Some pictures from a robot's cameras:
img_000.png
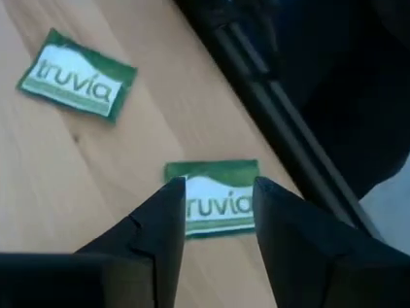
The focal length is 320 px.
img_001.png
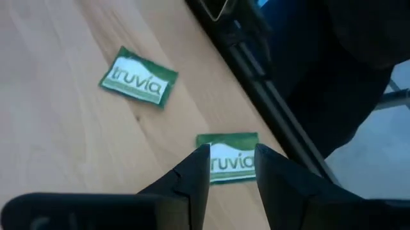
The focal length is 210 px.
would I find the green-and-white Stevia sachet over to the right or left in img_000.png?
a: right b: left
b: left
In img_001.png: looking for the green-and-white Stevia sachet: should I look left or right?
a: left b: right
a: left
